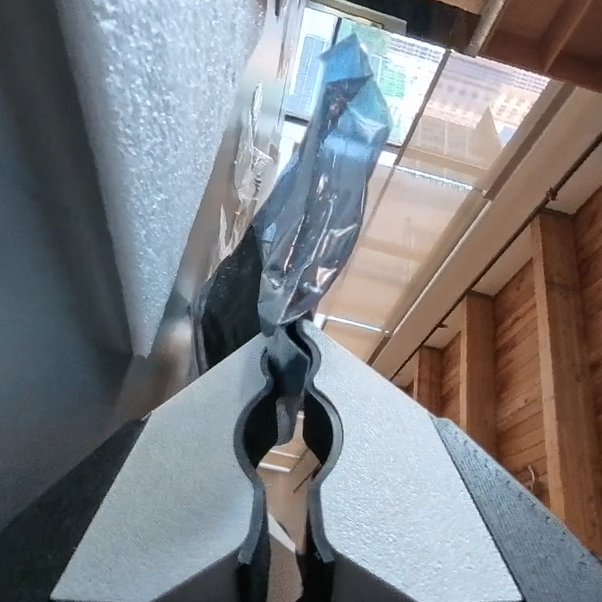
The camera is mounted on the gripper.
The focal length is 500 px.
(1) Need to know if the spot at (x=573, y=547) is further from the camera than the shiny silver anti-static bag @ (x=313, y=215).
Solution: Nope
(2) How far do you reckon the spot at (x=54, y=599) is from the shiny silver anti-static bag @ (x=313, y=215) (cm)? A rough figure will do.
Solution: 8cm
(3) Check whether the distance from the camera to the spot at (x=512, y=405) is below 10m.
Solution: Yep
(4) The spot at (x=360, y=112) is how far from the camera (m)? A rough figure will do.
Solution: 0.11m
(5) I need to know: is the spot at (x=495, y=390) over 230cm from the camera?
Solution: Yep
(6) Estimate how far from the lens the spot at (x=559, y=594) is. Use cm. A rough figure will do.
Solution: 6cm
